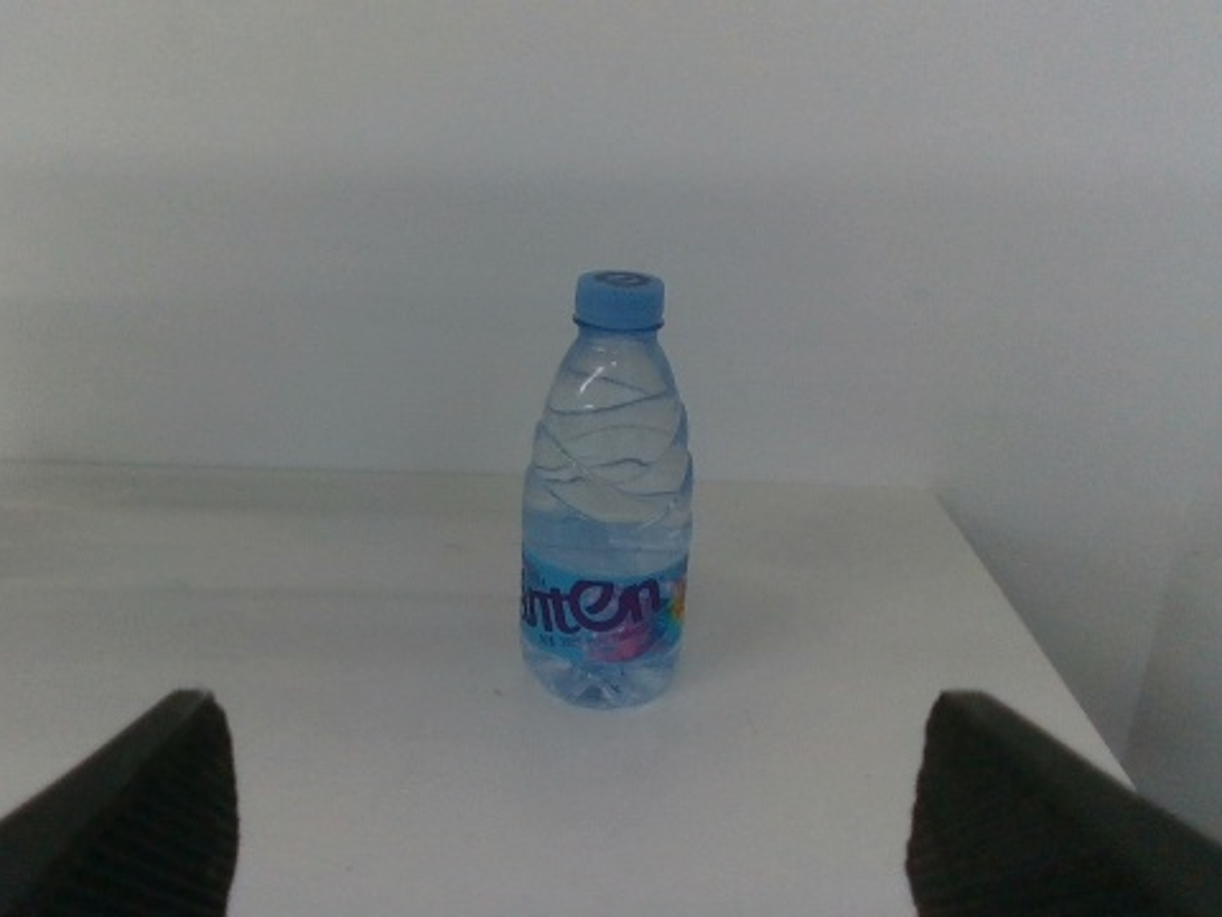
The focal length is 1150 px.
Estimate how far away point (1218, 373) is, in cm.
64.0
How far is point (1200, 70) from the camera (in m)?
0.58
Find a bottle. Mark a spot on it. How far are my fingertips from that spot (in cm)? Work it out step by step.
Where the fingertips would meet: at (586, 763), depth ~ 11.9 cm
Bottle: at (609, 472), depth ~ 42.7 cm
Forward = object depth - fingertip depth = 42.7 - 11.9 = 30.8 cm
Right of the fingertips ~ 2.6 cm
Down from the fingertips ~ -2.6 cm
Distance = sqrt(forward**2 + right**2 + down**2) = sqrt(30.8**2 + 2.6**2 + (-2.6)**2) = 31.0 cm
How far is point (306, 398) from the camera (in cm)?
66.8
